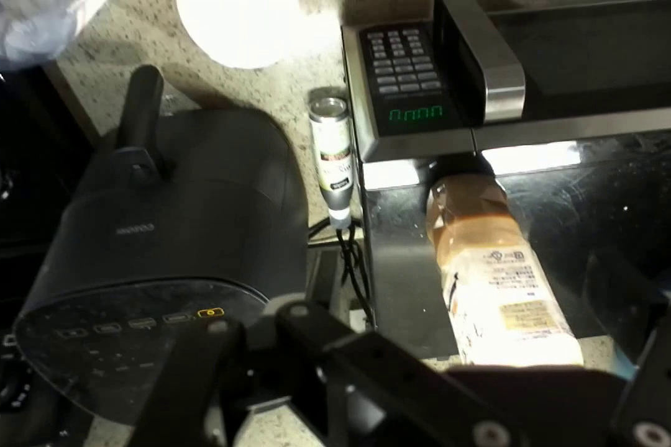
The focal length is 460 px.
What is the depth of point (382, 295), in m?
0.465
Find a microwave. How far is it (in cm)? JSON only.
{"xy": [603, 100], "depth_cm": 38.0}
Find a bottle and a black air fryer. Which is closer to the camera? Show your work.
Bottle: at (512, 333), depth: about 25.3 cm
Black air fryer: at (178, 249), depth: about 42.6 cm
Comparison: 25.3 < 42.6
Answer: bottle
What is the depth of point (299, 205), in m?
0.642
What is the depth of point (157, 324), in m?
0.434
